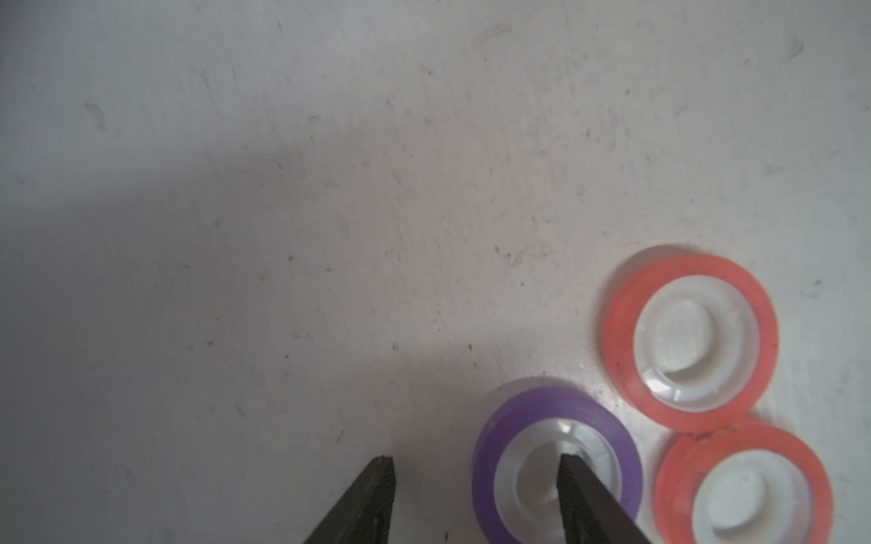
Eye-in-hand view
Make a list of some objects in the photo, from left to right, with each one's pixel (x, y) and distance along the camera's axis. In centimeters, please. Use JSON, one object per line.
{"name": "purple tape roll", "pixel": [526, 409], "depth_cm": 9.4}
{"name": "red tape roll", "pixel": [621, 319], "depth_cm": 9.5}
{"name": "red tape roll", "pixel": [684, 469], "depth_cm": 9.8}

